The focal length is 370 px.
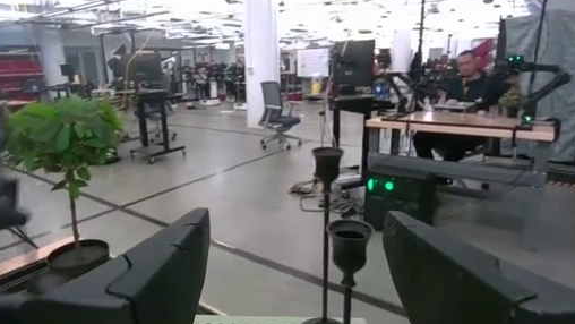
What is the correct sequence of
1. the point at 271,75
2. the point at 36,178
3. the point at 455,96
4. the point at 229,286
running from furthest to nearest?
1. the point at 271,75
2. the point at 36,178
3. the point at 455,96
4. the point at 229,286

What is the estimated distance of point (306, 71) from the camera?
548.4 cm

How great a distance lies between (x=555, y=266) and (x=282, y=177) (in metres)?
2.626

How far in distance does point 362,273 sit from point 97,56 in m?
4.876

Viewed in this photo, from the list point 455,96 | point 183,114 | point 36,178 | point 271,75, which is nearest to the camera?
point 455,96

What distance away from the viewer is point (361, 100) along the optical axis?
3.522 m

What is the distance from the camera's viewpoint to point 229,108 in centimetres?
619.9

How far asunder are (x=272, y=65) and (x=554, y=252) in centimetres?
415.1

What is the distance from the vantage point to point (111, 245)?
276.5cm

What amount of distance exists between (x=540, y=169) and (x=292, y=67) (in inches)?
146.51

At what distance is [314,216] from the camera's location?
3287 mm

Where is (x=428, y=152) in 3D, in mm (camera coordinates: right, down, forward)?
(1219, -84, 3286)

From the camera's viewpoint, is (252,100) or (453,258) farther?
(252,100)

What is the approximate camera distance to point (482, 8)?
4.052 m

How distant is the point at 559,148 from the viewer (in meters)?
4.584

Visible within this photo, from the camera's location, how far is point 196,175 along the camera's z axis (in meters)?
4.384

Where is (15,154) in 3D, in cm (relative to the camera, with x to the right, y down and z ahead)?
(-49.9, -1.4, 63.6)

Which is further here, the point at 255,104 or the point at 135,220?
the point at 255,104

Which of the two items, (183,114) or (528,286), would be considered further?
(183,114)

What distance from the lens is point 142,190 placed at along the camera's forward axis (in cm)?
390.3

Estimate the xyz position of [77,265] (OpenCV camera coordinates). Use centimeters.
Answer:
(-41.9, 20.6, 70.1)

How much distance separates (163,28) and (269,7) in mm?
1672

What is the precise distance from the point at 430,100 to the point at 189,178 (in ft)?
8.801
